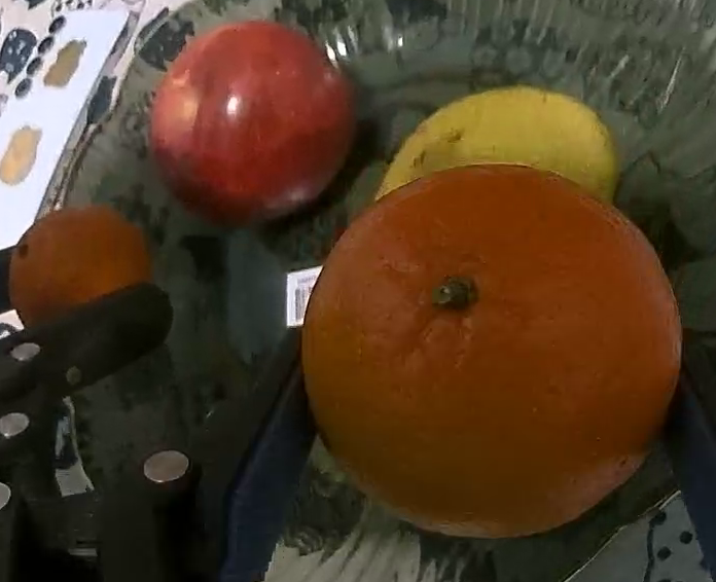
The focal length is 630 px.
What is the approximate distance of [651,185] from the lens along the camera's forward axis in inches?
7.01

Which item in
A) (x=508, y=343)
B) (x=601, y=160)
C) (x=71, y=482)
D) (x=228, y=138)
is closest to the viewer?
(x=508, y=343)

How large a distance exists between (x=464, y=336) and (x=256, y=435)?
0.034 metres

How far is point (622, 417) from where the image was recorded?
0.088 metres

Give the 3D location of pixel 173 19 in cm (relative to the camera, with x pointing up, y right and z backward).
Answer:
(10.8, -8.1, -24.0)

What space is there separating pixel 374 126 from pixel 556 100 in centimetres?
9.8

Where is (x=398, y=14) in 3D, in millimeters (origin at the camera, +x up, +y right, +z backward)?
(114, 14, -247)

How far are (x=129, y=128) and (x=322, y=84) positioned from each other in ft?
0.296

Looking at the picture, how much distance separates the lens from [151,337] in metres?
0.165

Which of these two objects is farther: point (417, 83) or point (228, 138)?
point (417, 83)

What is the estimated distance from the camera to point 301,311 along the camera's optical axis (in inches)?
8.88

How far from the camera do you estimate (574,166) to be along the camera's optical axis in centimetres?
14.5

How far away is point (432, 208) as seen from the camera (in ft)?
0.320

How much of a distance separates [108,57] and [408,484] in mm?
295

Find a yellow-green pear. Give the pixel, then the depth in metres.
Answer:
(515, 138), 0.147 metres

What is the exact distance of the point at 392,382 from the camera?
0.301 feet

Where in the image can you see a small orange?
(78,256)

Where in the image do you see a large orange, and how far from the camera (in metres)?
(490,349), 0.086 metres

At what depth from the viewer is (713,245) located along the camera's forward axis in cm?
15.9

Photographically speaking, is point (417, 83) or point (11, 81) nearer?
point (417, 83)
